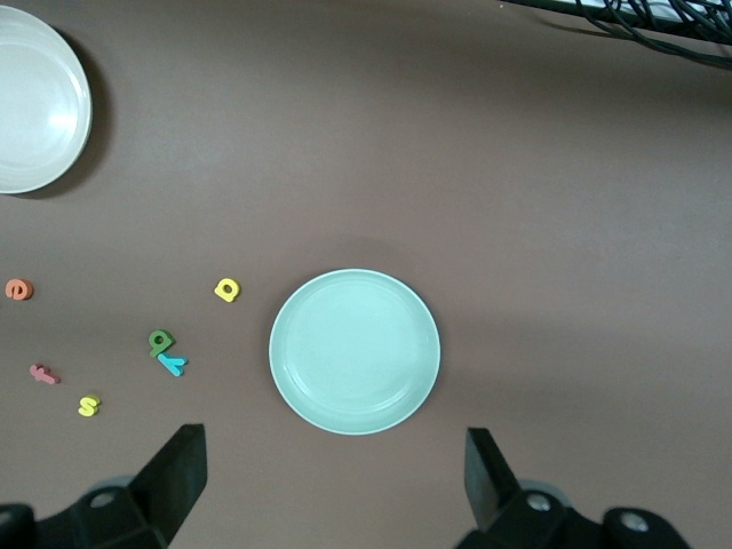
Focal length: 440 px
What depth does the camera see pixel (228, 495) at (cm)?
I'd say 56.7 centimetres.

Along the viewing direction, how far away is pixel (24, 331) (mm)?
542 millimetres or so.

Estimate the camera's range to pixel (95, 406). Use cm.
About 54.8 centimetres.

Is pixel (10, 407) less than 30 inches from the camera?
yes

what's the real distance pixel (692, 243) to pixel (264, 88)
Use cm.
Estimated: 53.6 centimetres.

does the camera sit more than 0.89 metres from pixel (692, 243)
no

